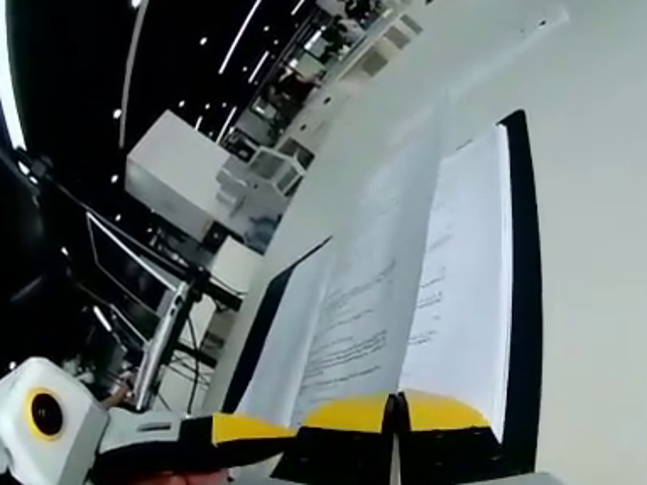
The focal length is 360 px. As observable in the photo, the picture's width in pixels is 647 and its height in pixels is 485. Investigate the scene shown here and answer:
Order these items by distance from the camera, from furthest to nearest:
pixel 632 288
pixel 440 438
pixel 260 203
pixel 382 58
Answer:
pixel 260 203, pixel 382 58, pixel 632 288, pixel 440 438

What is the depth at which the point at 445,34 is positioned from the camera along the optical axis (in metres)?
0.599

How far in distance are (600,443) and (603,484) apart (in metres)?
0.016

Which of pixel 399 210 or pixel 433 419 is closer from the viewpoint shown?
pixel 433 419

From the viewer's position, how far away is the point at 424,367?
17.2 cm

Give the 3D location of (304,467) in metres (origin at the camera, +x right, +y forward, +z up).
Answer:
(-0.006, 0.069, -0.050)

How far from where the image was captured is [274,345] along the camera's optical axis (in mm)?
411

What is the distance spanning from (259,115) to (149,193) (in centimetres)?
202.2

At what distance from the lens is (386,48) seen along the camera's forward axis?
2.898m

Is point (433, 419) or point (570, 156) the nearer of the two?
point (433, 419)

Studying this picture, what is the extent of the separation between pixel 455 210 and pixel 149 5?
12.287ft

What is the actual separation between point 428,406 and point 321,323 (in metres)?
0.228

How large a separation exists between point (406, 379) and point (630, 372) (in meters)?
0.117

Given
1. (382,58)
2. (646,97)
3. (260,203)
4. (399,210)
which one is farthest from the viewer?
(260,203)

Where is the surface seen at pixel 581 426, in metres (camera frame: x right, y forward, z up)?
(0.089, 0.090, -0.068)

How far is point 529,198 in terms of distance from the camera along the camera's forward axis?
179 millimetres

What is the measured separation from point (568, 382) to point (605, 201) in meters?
0.088

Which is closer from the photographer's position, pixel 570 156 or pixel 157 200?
pixel 570 156

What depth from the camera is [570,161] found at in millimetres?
163

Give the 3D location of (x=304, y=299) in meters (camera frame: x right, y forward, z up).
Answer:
(-0.022, 0.404, -0.065)

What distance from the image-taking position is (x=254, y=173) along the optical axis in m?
3.701

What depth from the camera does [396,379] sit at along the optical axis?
0.612 feet

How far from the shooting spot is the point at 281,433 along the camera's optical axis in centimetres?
17.1
